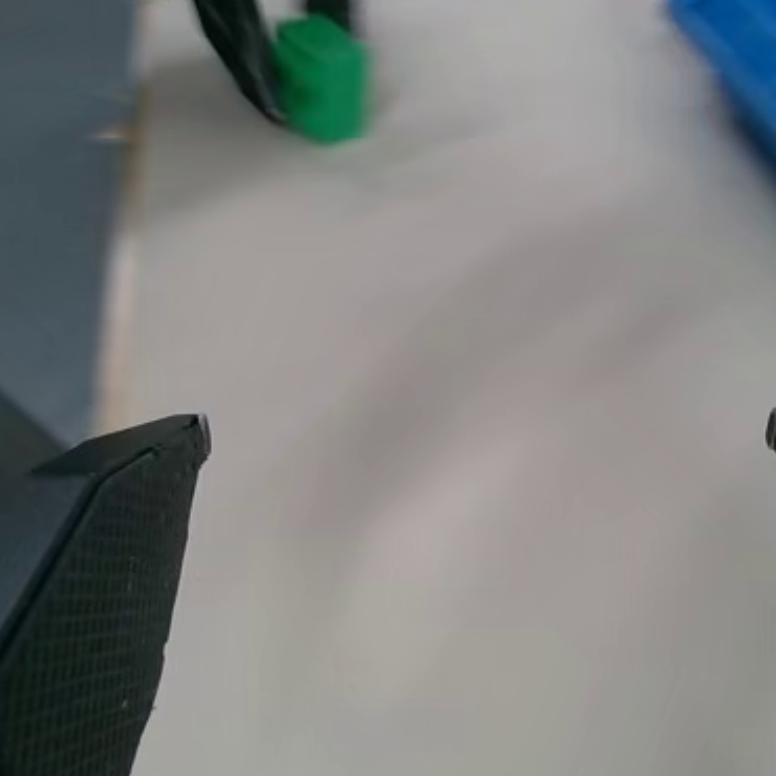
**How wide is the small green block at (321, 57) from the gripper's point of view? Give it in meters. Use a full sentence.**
The physical width of the small green block at (321, 57) comes out to 0.028 m.

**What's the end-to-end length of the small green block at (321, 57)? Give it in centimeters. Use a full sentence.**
End to end, the small green block at (321, 57) spans about 4.1 cm.

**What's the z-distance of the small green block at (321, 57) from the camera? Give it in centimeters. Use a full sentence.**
In camera coordinates, the small green block at (321, 57) has a depth of 26.2 cm.

